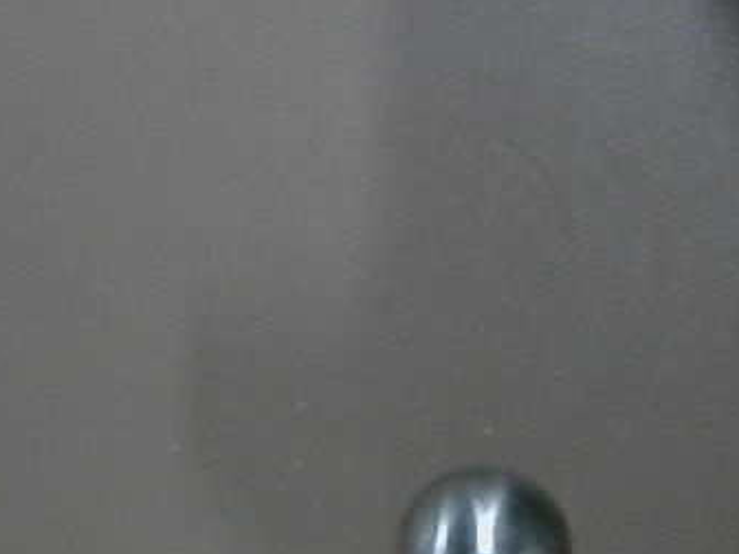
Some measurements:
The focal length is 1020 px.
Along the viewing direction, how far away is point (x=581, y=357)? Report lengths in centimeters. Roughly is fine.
About 18 centimeters
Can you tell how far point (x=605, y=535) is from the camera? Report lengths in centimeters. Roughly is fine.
About 18 centimeters
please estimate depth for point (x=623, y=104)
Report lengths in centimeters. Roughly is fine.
About 19 centimeters
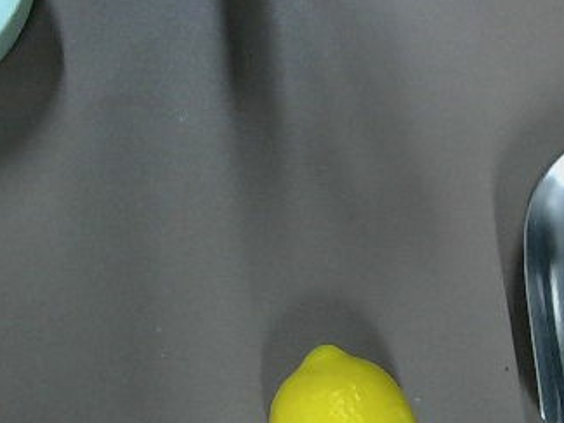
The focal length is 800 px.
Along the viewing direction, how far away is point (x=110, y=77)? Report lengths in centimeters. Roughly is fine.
About 40 centimeters
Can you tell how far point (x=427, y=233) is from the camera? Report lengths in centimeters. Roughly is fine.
About 39 centimeters
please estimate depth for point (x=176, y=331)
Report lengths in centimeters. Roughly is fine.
About 38 centimeters
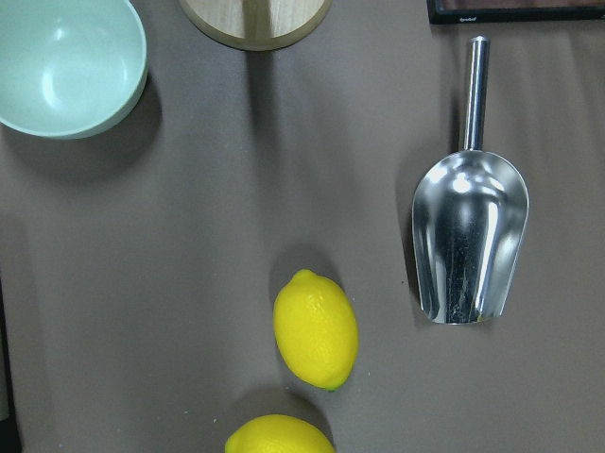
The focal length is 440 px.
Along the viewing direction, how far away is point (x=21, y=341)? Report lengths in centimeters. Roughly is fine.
About 36 centimeters
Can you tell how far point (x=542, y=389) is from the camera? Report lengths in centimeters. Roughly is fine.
About 38 centimeters
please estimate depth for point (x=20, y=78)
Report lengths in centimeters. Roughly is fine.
About 36 centimeters
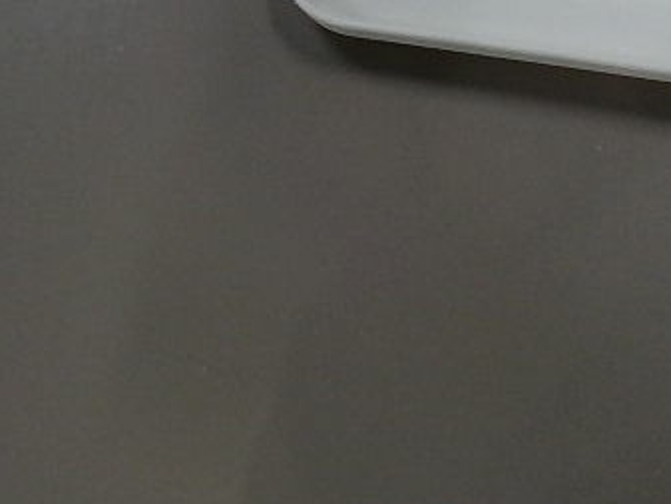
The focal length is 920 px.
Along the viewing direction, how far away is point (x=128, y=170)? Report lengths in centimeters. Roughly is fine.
About 33 centimeters
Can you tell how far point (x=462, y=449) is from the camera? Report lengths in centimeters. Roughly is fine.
About 28 centimeters
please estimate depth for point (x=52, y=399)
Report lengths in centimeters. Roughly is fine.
About 31 centimeters
